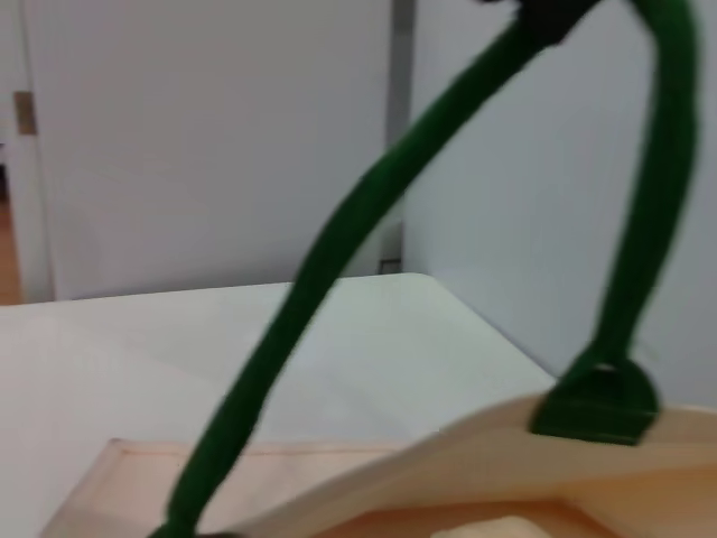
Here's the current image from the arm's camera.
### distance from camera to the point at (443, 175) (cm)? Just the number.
75.9

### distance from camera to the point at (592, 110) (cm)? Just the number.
51.4

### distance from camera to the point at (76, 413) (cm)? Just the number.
48.9

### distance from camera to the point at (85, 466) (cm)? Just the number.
43.3

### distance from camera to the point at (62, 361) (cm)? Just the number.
56.0

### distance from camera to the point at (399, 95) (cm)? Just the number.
78.7

